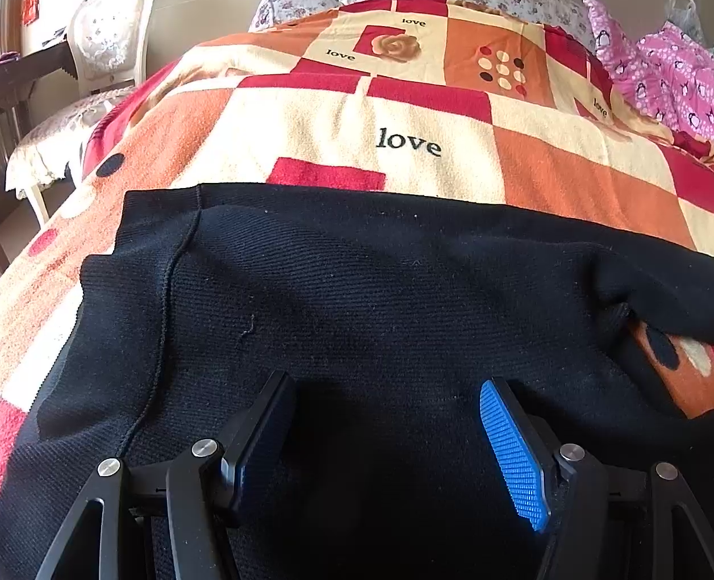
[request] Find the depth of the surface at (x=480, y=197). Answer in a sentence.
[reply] The surface at (x=480, y=197) has a depth from the camera of 9.4 inches.
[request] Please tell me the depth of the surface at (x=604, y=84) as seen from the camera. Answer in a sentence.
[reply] Measured from the camera, the surface at (x=604, y=84) is 26.1 inches away.
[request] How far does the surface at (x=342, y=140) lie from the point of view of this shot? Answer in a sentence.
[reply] The distance between the camera and the surface at (x=342, y=140) comes out to 10.6 inches.
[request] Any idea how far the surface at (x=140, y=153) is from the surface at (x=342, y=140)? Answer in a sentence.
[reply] In the real scene, the surface at (x=140, y=153) and the surface at (x=342, y=140) are separated by 7.5 inches, point to point.
